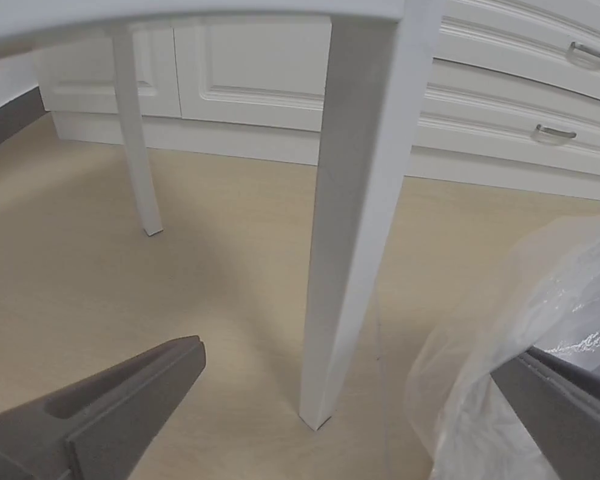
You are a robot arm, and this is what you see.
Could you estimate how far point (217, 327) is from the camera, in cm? About 38.6 cm.
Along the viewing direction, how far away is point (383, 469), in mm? About 273 mm.
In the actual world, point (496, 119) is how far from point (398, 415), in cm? About 56.0 cm.
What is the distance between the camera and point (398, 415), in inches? About 12.3 in.
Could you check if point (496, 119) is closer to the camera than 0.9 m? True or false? True.
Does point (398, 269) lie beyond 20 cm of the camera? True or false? True.
